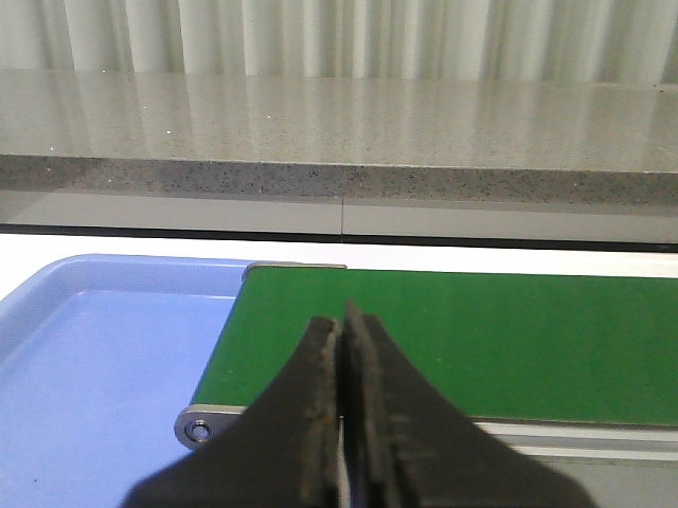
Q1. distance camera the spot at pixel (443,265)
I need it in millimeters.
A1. ~556 mm

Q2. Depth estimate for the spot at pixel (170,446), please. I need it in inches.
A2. ~13.0 in

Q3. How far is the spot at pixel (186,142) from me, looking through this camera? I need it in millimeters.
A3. ~629 mm

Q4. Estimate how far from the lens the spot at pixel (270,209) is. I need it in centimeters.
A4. ~59.9 cm

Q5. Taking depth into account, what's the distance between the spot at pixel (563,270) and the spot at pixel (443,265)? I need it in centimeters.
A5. ~12.3 cm

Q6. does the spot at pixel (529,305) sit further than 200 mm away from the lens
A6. yes

